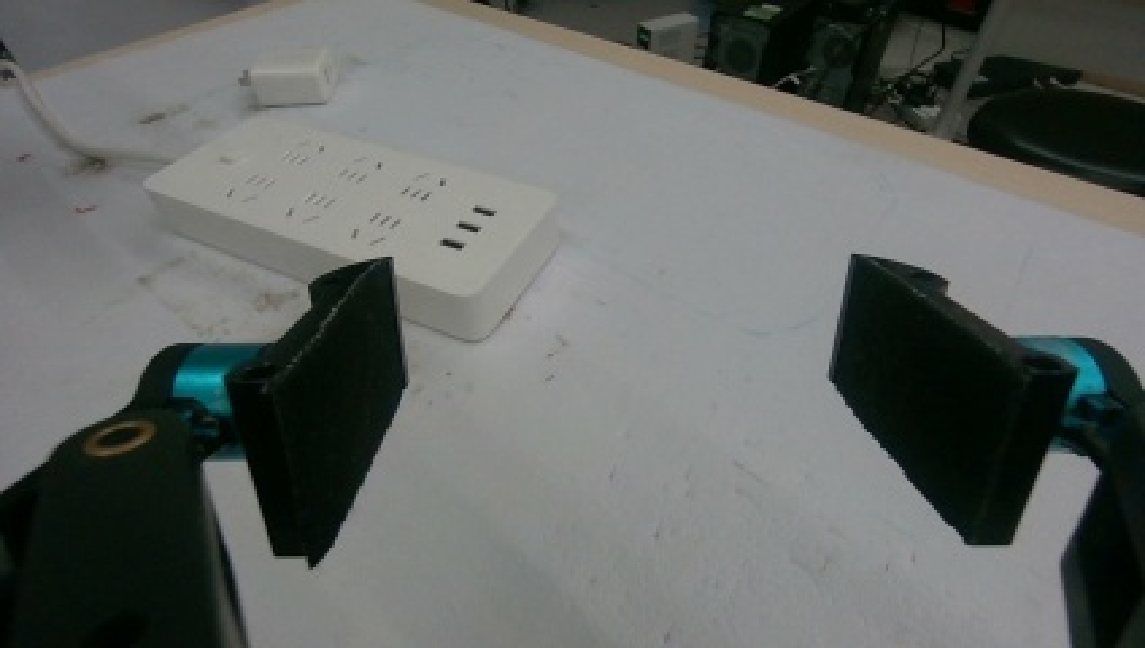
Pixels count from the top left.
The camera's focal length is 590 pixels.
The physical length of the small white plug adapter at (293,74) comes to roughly 6.8 centimetres.
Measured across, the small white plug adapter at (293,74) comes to 3.7 centimetres.
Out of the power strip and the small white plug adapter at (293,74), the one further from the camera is the small white plug adapter.
